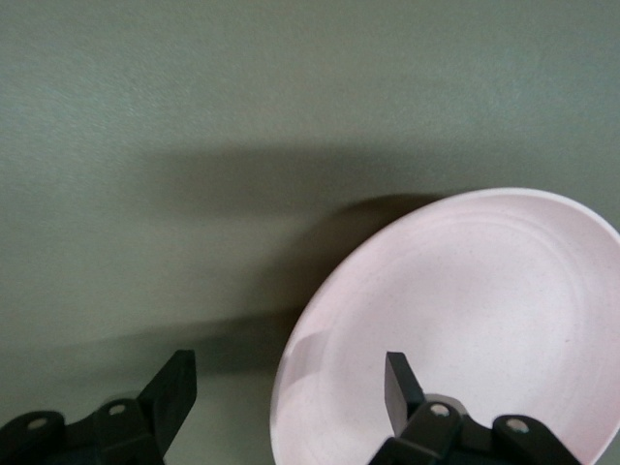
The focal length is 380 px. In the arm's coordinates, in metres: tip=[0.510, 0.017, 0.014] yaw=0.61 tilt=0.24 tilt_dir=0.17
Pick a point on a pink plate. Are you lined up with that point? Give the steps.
Pink plate: pixel (491, 285)
Going straight down, the gripper lands at: (289, 378)
Offset right in the picture ~ 0.110 m
Offset up in the picture ~ 0.029 m
Picture right, in the arm's axes = (cos(yaw), sin(yaw)) = (cos(0.61), sin(0.61)) = (0.820, 0.573)
Picture up, in the arm's axes = (-sin(yaw), cos(yaw)) = (-0.573, 0.820)
Move = offset right * picture right + offset up * picture up = 0.110 * (0.820, 0.573) + 0.029 * (-0.573, 0.820) = (0.074, 0.087) m
New position = tip + move = (0.510, 0.017) + (0.074, 0.087) = (0.584, 0.104) m
Distance to move = sqrt(0.074**2 + 0.087**2) = 0.114 m
Lined up (within 0.02 m)? 0.114 >= 0.02, so no
